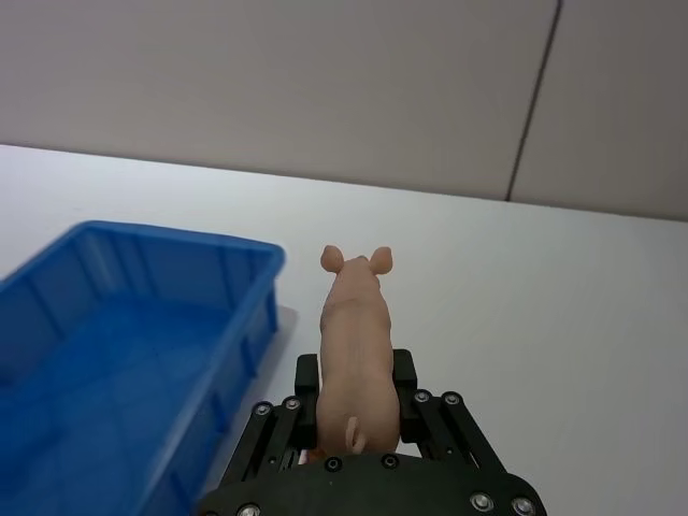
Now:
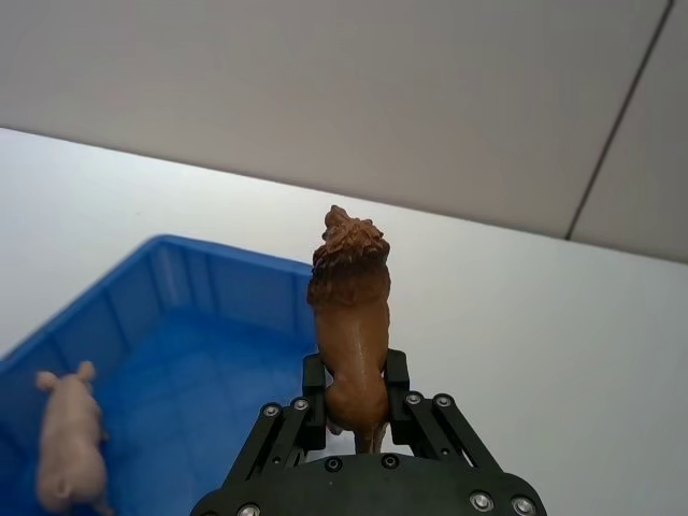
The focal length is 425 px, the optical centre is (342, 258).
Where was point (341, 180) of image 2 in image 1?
[283, 161]
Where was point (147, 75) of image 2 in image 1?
[77, 69]
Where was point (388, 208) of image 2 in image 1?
[331, 185]
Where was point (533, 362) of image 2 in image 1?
[468, 318]
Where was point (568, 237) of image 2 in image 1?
[507, 198]
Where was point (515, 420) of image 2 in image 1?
[448, 373]
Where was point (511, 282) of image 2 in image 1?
[449, 245]
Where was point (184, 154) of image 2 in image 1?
[125, 148]
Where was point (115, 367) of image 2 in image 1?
[45, 355]
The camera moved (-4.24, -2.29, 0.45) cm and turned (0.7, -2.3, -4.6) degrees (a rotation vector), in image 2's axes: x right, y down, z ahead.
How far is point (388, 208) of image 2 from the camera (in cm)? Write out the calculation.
Same point in image 1: (331, 185)
Lens distortion: small
Corrected for the turn = (331, 185) rotated by (-0.7, 2.3, 4.6) degrees = (354, 190)
Parallax in x = 354 − 388 = -34 px
Pixels from centre = 354 − 342 = 12 px
Depth = (focal length × move right − pixels from centre × move ahead) / parallax = (425 × (-4.24) − 12 × 0.45) / (-34) = (-1802 − 5.4) / (-34) = -1807.4 / (-34) = 53.2 cm
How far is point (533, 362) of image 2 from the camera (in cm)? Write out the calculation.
Same point in image 1: (468, 318)
Lens distortion: small
Corrected for the turn = (468, 318) rotated by (-0.7, 2.3, 4.6) degrees = (482, 335)
Parallax in x = 482 − 533 = -51 px
Pixels from centre = 482 − 342 = 140 px
Depth = (focal length × move right − pixels from centre × move ahead) / parallax = (425 × (-4.24) − 140 × 0.45) / (-51) = (-1802 − 63) / (-51) = -1865 / (-51) = 36.6 cm
